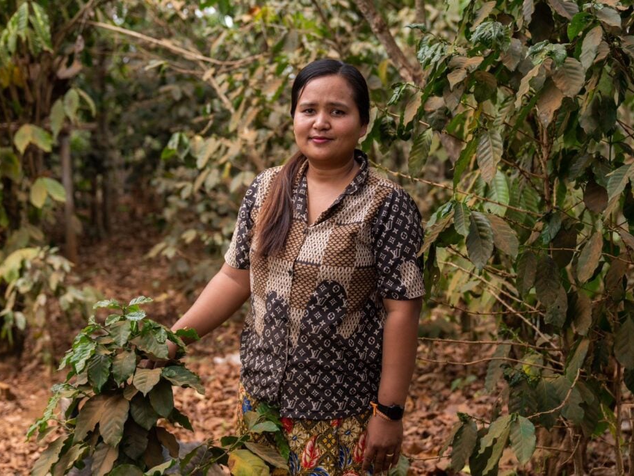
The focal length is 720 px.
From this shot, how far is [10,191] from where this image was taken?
164 inches

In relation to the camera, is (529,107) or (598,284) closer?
(529,107)

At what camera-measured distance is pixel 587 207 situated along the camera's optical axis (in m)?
1.86

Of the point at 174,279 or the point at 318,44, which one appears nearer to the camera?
the point at 318,44

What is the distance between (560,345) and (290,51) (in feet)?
6.18

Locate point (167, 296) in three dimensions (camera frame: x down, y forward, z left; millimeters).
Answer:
(500, 6185, 1284)

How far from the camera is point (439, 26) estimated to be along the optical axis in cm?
440

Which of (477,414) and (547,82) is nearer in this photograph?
(547,82)

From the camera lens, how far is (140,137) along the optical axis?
7331mm

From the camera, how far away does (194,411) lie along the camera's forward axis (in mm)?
3774

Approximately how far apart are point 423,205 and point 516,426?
285cm

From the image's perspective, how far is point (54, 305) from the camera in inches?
223

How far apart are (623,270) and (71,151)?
7609 mm

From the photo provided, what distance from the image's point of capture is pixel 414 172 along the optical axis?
2.06 meters

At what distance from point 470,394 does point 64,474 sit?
97.1 inches

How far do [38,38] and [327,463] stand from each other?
296 centimetres

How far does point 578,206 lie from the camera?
2.38 metres

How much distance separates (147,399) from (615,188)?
1.16m

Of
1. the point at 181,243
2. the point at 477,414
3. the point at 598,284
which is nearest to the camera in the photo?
the point at 598,284

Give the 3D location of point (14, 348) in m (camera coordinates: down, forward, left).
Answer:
(0.67, 4.36, 1.84)

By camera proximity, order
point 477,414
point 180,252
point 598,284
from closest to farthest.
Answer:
point 598,284, point 477,414, point 180,252

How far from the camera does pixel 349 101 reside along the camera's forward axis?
1.70 m

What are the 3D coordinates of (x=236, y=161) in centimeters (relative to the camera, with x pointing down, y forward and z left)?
(-55, 511, 57)
